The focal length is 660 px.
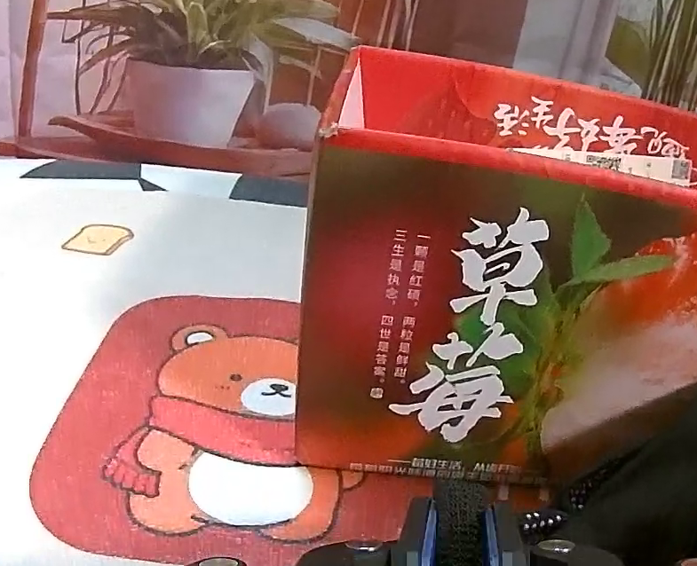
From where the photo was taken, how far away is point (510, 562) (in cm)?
9.9

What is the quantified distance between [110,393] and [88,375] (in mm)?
17

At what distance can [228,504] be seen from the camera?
22.1 centimetres

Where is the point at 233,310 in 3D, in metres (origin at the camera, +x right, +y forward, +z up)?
(-0.059, 0.338, -0.013)

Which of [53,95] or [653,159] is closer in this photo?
[653,159]

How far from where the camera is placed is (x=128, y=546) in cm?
19.7

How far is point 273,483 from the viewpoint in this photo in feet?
0.76

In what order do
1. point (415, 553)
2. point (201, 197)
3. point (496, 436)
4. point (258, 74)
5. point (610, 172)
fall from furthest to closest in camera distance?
point (258, 74), point (201, 197), point (496, 436), point (610, 172), point (415, 553)

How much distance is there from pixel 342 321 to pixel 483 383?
52 millimetres

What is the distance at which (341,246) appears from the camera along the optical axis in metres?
0.20

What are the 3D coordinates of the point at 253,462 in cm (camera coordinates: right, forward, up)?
(-3.7, 24.0, -6.6)

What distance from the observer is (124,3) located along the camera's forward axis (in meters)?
0.61

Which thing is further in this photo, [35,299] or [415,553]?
[35,299]

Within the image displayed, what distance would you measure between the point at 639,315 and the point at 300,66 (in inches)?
20.06

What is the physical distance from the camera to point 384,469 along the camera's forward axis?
0.24m

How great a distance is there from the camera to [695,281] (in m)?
0.20

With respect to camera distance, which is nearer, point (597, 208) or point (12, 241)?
point (597, 208)

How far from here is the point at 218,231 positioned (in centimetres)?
42.6

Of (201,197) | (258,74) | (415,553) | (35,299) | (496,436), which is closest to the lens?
(415,553)

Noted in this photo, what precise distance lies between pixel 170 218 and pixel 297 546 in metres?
0.28

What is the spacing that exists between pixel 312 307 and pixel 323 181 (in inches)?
1.65

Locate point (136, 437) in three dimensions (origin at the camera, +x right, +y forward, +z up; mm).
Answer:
(-84, 246, -58)

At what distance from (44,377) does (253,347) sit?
0.10 meters
